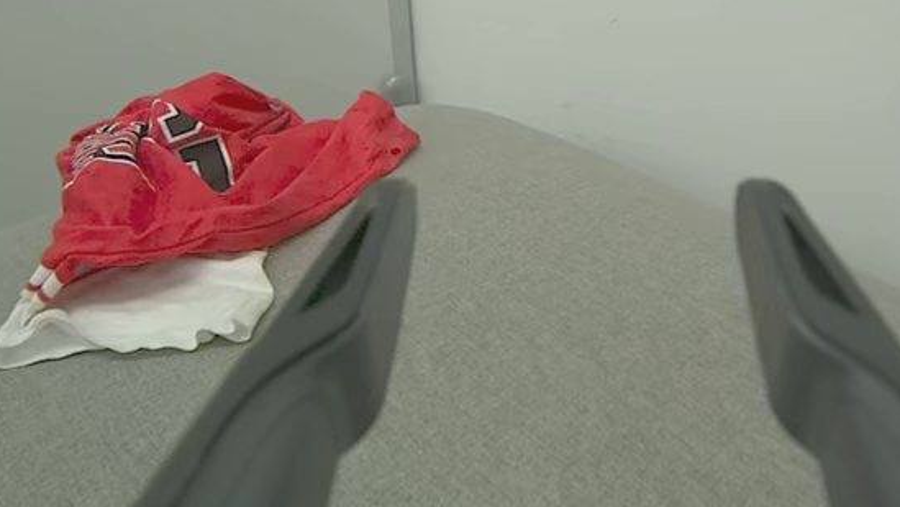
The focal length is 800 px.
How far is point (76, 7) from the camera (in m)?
0.772
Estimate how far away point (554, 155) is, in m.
0.616
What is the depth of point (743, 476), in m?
0.321
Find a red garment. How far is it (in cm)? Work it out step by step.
Pixel: (207, 176)
Edges: (62, 201), (401, 123)
Size in the image = √((401 - 62)² + (201 - 123)²) = 348 px
Physical size ≈ 22.5 cm
Depth = focal length × physical size / size in the image = 800 × 22.5 / 348 = 51.7 cm
